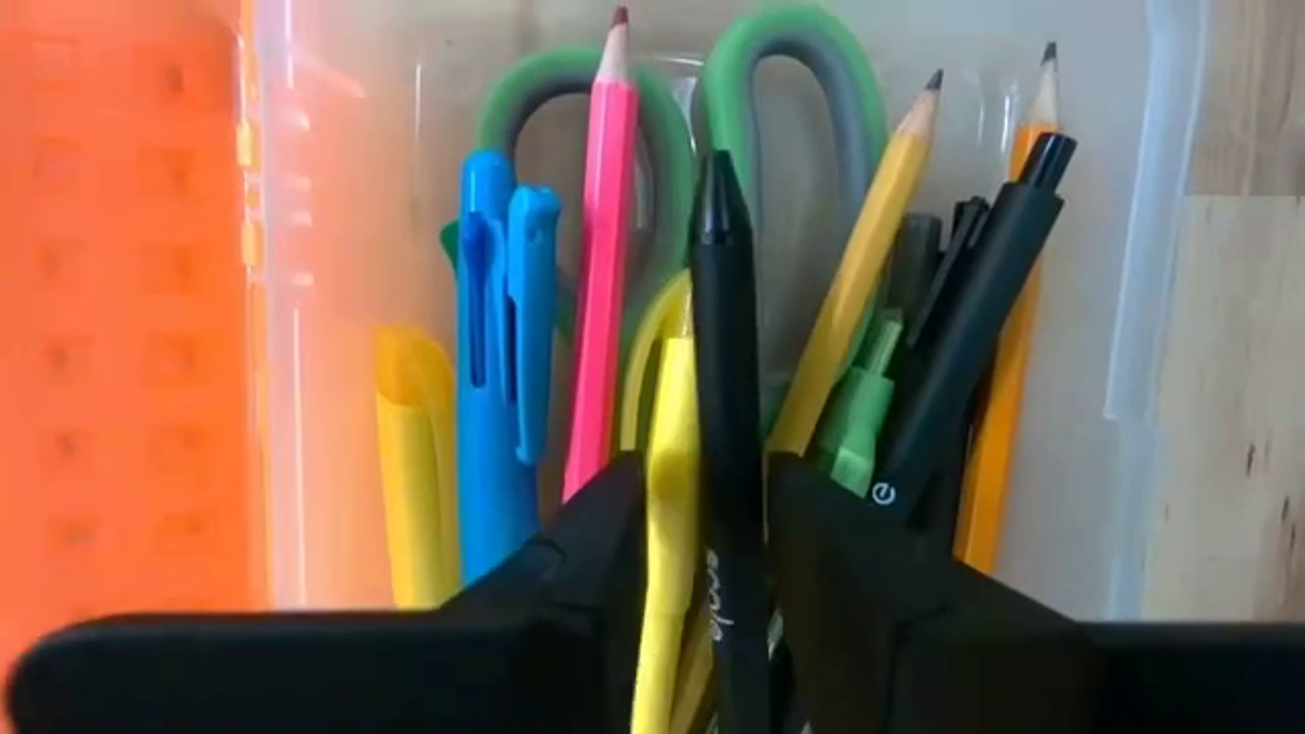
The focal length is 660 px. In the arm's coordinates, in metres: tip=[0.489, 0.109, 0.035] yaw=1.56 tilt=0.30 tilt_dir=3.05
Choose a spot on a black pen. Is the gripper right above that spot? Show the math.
Black pen: pixel (724, 368)
Spot straight below the gripper: (718, 488)
Gap right in the image ≈ 0.000 m
Gap up in the image ≈ 0.020 m
Image right, in the arm's axes = (cos(yaw), sin(yaw)) = (cos(1.56), sin(1.56)) = (0.011, 1.000)
Image up, in the arm's axes = (-sin(yaw), cos(yaw)) = (-1.000, 0.011)
Move = gap right × image right + gap up × image up = 0.000 × (0.011, 1.000) + 0.020 × (-1.000, 0.011) = (-0.020, 0.000) m
Target = tip + move = (0.489, 0.109) + (-0.020, 0.000) = (0.469, 0.109) m
Length of the move = √((-0.020)² + 0.000²) = 0.02000 m
Lined up (within 0.02 m)? 0.02000 ≥ 0.02, so no
